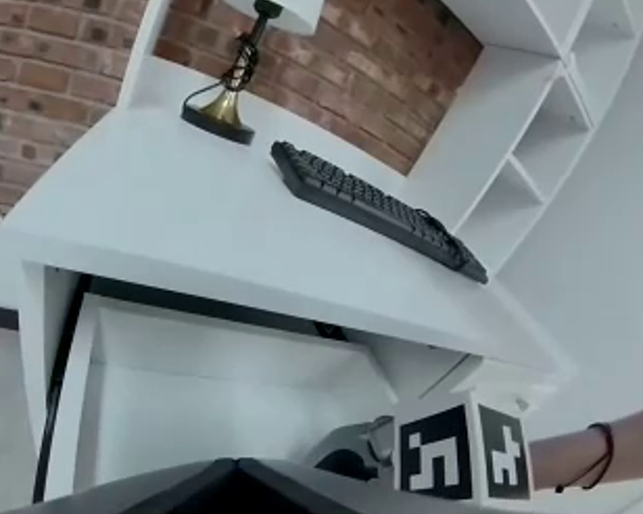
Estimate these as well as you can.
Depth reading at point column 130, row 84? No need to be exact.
35 centimetres
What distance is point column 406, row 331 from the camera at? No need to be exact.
23 centimetres
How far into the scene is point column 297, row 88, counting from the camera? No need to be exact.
74 centimetres
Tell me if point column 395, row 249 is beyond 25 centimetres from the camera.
Yes
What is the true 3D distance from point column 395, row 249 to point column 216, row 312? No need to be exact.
24 centimetres
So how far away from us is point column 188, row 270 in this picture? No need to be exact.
14 centimetres
